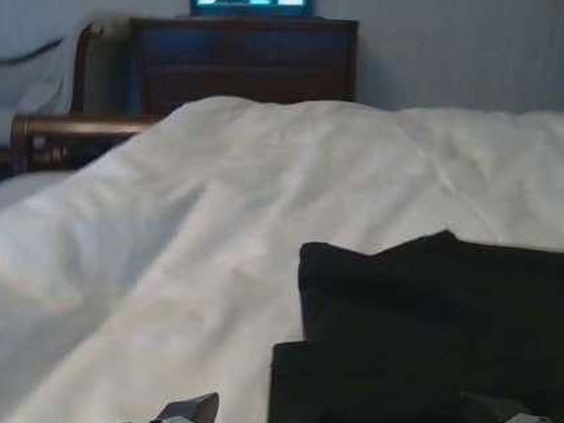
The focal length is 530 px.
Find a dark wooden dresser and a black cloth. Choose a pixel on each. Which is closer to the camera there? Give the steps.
Dark wooden dresser: at (284, 59), depth ≈ 273.9 cm
Black cloth: at (421, 322), depth ≈ 33.7 cm
Comparison: 33.7 < 273.9
Closer: black cloth
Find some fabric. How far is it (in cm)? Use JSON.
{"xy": [131, 288], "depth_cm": 42.2}
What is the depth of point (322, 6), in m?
3.089
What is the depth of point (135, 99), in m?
3.045
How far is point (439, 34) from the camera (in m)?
3.171
